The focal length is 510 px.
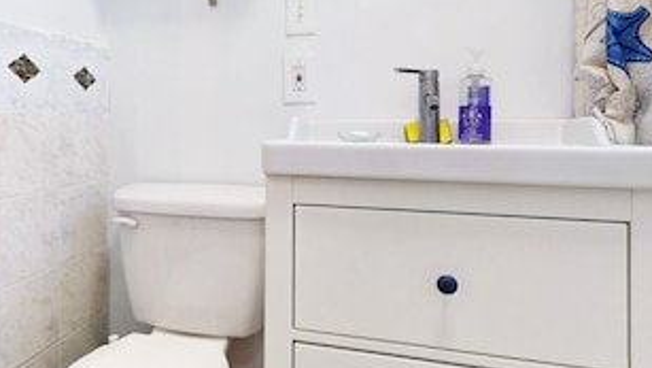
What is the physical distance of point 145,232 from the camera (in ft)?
3.83

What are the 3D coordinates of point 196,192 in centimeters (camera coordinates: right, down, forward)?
(-32, 2, 122)

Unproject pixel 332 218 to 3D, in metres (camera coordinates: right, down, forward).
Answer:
(0.00, 0.06, 0.94)

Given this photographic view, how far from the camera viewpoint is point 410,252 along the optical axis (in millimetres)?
935

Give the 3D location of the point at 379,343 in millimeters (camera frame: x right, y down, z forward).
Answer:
(75, 264, 953)

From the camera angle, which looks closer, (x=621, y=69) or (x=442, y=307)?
(x=442, y=307)

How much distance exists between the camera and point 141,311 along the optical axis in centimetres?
121

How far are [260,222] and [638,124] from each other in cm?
79

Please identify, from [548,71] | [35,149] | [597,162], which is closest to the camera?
[597,162]

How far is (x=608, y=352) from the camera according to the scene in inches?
35.9

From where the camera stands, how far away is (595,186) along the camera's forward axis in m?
0.88

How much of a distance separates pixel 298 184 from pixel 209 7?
668mm

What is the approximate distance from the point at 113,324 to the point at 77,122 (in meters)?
0.60

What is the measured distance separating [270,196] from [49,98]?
614 millimetres

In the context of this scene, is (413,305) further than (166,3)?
No

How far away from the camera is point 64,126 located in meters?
1.17

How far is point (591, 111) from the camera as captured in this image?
4.00 ft

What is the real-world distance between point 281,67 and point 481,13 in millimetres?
486

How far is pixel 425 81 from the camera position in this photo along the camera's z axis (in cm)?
120

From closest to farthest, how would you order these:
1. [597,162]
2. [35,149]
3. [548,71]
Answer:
[597,162]
[35,149]
[548,71]

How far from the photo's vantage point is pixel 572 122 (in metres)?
1.22

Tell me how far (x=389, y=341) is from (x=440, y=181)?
0.28 m

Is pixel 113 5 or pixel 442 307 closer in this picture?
pixel 442 307
